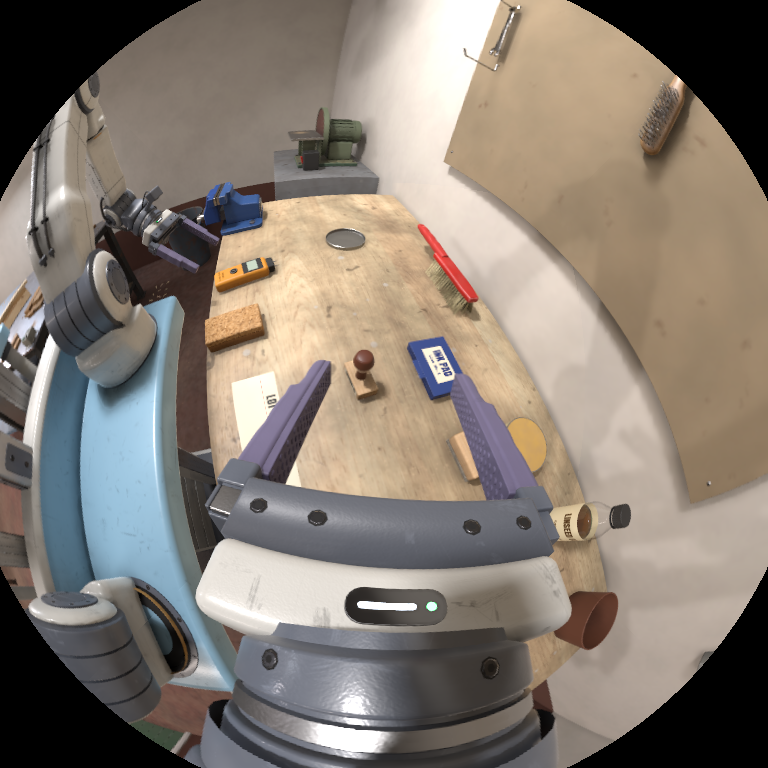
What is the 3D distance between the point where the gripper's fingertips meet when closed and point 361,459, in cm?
22.5

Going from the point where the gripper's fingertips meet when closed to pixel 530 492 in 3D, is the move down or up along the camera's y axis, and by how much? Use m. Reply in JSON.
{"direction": "down", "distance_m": 0.041}

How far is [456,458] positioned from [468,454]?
0.090 ft

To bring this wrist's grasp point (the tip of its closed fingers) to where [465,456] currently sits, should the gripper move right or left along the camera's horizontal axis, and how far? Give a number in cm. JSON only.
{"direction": "right", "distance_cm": 11.4}

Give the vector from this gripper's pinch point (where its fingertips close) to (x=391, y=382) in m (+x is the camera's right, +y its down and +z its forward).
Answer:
(0.007, 0.001, 0.259)

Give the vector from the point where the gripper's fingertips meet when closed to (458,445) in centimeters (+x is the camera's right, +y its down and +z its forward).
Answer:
(10.5, 9.5, 19.4)

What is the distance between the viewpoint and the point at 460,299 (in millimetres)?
513

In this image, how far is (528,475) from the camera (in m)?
0.082

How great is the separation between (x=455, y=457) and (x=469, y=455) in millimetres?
29

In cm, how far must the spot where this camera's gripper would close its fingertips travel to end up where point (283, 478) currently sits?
9.9

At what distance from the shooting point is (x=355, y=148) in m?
1.000

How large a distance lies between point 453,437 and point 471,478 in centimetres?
6.9

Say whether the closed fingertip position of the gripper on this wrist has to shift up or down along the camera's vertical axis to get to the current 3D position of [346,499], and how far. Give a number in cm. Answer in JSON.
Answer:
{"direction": "down", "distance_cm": 3.2}

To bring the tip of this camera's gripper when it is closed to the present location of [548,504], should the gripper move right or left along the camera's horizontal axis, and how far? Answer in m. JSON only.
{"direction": "right", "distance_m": 0.050}

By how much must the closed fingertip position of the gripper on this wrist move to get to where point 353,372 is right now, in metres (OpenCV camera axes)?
(-0.053, -0.014, 0.230)

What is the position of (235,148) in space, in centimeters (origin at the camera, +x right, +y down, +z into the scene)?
(-116.7, -185.1, 115.3)

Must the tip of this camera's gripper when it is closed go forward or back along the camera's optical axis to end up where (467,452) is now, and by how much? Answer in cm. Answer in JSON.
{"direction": "forward", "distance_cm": 18.8}

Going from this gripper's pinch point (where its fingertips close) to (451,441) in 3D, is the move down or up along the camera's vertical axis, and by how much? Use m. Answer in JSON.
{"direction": "down", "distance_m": 0.092}

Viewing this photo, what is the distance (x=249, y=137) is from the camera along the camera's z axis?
3.682 ft

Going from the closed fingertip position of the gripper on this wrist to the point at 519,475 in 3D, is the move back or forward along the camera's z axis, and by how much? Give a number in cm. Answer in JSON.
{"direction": "back", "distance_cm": 8.6}
